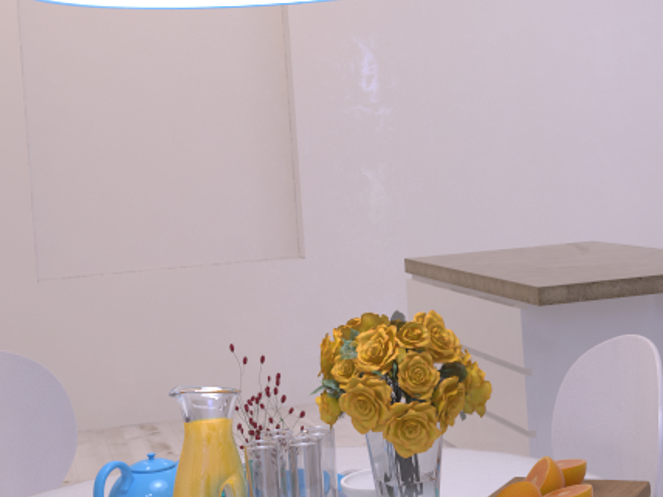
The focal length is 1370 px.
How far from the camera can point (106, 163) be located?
257 inches

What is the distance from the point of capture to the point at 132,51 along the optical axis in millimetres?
6524

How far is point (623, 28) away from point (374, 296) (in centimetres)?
189

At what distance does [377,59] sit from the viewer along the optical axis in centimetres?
664

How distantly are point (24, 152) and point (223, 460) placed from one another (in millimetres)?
4673

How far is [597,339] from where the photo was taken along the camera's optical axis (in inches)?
135

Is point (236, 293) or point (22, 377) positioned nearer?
point (22, 377)

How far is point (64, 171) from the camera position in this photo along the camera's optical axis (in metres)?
6.49

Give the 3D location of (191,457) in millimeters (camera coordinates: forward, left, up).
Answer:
(1849, 183, -274)

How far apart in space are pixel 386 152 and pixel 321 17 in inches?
28.4

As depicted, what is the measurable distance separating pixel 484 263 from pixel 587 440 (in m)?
1.51

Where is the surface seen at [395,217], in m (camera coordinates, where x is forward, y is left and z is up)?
(6.71, -0.32, 0.15)

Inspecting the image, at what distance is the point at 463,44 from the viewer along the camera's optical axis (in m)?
6.74

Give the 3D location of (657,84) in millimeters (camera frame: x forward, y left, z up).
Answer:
(6979, -1688, 849)

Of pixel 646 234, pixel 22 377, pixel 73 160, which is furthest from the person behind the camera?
pixel 646 234

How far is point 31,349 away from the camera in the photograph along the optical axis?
6.36m

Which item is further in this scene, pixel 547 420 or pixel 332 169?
pixel 332 169

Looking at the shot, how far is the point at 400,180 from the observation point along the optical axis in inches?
264

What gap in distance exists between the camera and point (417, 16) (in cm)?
668

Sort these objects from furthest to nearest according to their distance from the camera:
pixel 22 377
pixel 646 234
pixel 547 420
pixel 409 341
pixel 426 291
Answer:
pixel 646 234 > pixel 426 291 > pixel 547 420 > pixel 22 377 > pixel 409 341

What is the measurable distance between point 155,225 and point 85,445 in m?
1.09

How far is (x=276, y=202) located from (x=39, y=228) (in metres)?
1.11

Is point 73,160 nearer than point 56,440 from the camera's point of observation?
No
